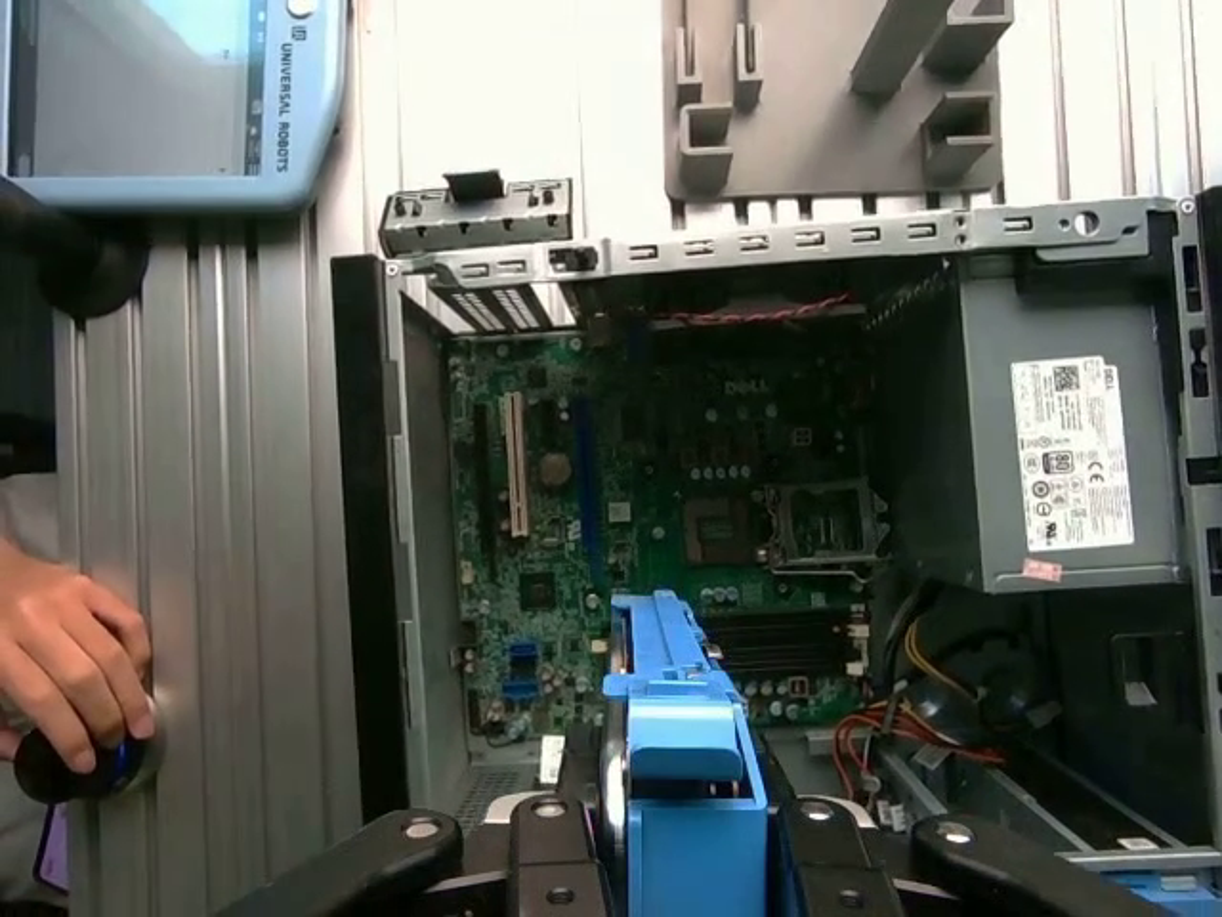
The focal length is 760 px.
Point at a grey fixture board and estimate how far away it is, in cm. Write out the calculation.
Position in the image: (795, 96)
Opposite edges: (665, 101), (999, 101)
Apparent size = 999 - 665 = 334 px
Actual size ≈ 19.3 cm
Depth = focal length × actual size / apparent size = 760 × 19.3 / 334 = 43.9 cm
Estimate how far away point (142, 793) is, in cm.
48.4
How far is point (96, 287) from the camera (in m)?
0.485
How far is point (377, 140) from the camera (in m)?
0.489
